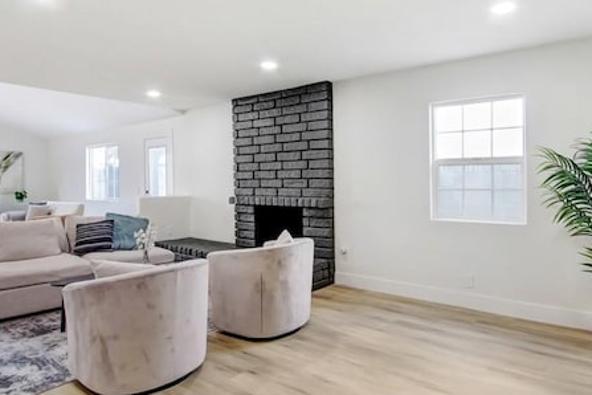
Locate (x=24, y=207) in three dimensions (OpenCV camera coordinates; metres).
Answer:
(-6.35, 0.23, 10.01)

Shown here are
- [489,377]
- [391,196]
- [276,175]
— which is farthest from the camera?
[276,175]

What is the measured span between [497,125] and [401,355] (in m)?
2.23

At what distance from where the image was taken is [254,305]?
10.2 ft

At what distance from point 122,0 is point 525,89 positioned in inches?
124

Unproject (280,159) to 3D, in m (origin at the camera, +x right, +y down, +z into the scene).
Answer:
(-0.19, -0.47, 5.12)

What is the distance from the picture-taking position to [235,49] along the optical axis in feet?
11.5

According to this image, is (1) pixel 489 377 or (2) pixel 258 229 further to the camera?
(2) pixel 258 229

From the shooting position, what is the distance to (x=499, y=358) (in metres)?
2.72

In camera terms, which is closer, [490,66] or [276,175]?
[490,66]

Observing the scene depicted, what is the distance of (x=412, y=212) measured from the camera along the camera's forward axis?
13.4ft

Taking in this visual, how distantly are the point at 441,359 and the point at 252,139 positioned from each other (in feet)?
11.9

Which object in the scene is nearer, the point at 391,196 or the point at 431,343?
the point at 431,343

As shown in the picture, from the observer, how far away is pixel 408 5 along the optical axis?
256 cm

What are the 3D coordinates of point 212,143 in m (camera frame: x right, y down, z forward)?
(-1.22, -0.80, 6.12)

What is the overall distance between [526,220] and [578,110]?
98 cm

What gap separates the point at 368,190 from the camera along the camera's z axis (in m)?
4.42

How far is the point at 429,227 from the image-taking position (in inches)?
156

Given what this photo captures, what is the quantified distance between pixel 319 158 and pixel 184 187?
279 cm

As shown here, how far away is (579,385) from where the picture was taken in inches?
91.8

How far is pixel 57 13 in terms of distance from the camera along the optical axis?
2782 millimetres

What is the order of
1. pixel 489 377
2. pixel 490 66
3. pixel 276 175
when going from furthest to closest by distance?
pixel 276 175
pixel 490 66
pixel 489 377

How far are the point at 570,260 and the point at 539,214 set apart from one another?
0.43 m
